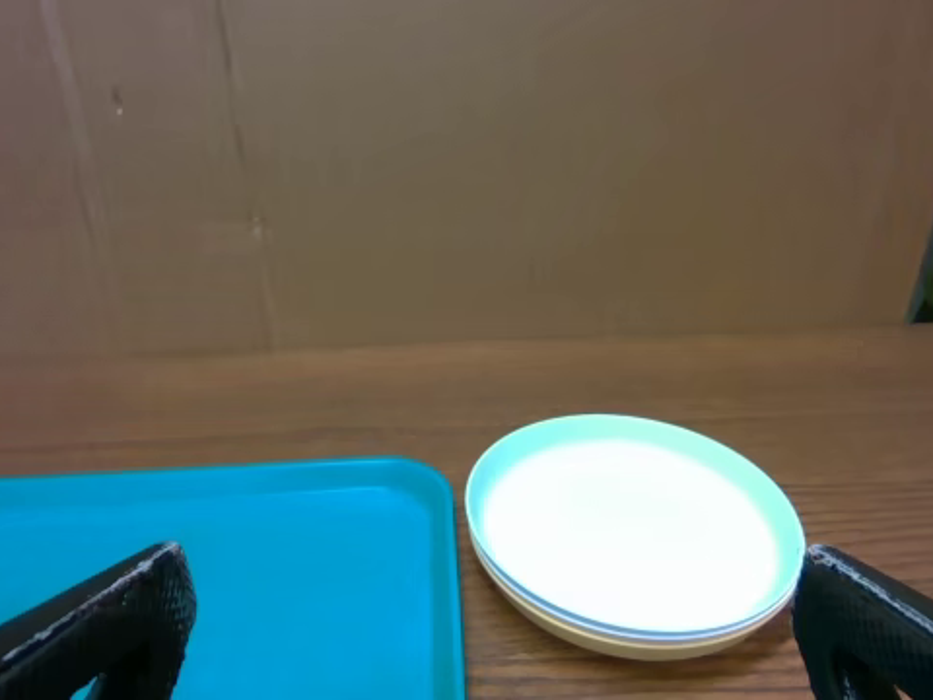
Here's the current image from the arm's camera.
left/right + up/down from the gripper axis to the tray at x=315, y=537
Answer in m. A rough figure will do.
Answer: left by 0.10, down by 0.18
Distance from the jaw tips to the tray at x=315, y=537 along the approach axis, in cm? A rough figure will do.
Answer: 22
